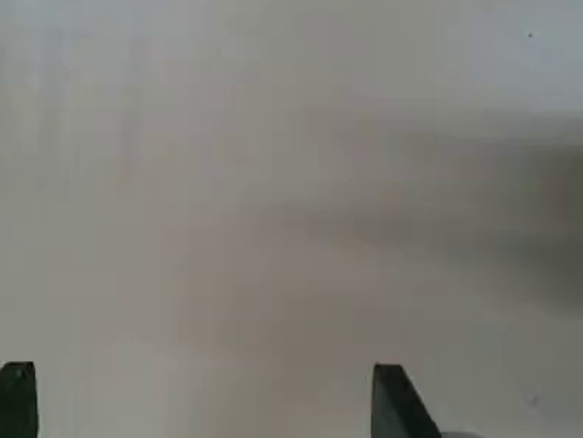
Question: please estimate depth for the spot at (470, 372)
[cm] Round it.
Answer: approximately 66cm

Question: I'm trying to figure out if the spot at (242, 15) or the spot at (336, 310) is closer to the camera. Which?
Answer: the spot at (242, 15)

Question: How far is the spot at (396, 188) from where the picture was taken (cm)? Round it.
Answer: approximately 60cm

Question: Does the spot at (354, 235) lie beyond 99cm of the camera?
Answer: no

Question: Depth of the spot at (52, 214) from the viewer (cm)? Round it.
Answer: approximately 58cm

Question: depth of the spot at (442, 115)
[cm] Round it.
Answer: approximately 58cm

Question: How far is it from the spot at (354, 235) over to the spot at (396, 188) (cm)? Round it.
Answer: approximately 7cm

